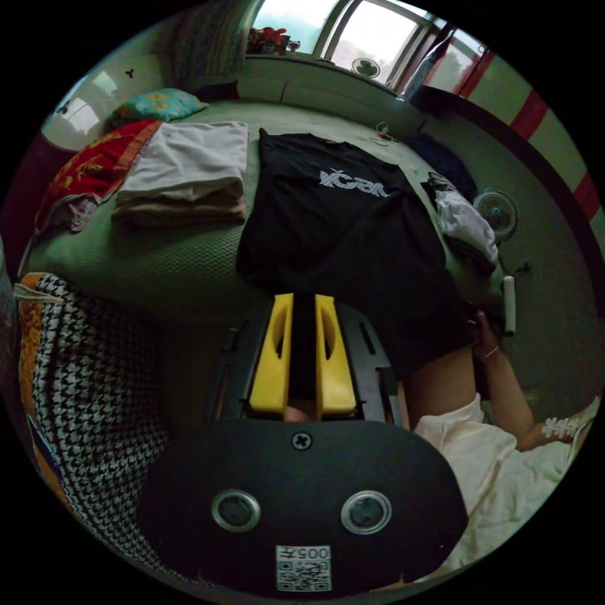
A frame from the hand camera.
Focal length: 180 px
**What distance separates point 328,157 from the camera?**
0.545 m, roughly.

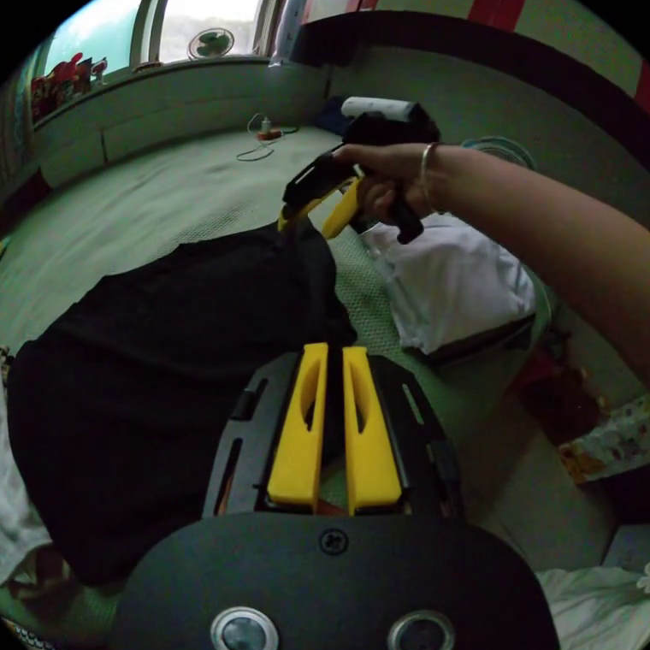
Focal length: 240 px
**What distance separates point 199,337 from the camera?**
0.373 m, roughly.

